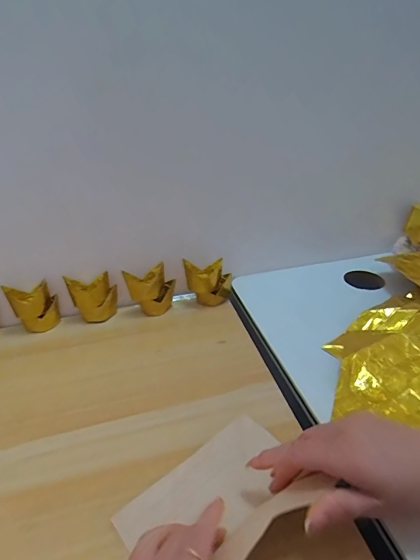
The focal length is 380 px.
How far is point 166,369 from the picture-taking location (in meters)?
0.444

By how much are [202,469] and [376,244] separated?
458mm

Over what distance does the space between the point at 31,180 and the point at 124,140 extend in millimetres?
191

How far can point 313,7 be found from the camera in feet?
1.285

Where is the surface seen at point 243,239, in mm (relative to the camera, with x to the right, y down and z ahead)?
(67, -79, 753)

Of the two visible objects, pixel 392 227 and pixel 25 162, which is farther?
pixel 25 162

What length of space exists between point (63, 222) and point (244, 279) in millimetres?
378

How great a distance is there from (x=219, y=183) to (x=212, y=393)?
411 millimetres

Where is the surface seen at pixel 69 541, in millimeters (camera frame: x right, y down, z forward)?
(-107, 200, 290)

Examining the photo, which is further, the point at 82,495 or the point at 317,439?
the point at 82,495

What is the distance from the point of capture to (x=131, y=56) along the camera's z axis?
591mm

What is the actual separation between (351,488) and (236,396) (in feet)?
0.536

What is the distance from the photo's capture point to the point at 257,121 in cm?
57.3

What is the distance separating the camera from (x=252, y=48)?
1.630ft

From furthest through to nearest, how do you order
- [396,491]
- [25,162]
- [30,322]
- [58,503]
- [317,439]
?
1. [25,162]
2. [30,322]
3. [58,503]
4. [317,439]
5. [396,491]

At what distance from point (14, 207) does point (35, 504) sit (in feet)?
1.832

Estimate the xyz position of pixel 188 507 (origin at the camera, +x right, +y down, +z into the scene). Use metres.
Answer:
(-0.018, 0.187, 0.313)

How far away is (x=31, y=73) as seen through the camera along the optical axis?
61.2 centimetres

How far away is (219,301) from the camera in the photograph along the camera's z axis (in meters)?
0.554

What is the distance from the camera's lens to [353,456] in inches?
10.46

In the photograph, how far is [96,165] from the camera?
2.332ft

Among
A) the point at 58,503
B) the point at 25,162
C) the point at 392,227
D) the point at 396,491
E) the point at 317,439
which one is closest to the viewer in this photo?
the point at 396,491

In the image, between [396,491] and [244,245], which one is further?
[244,245]
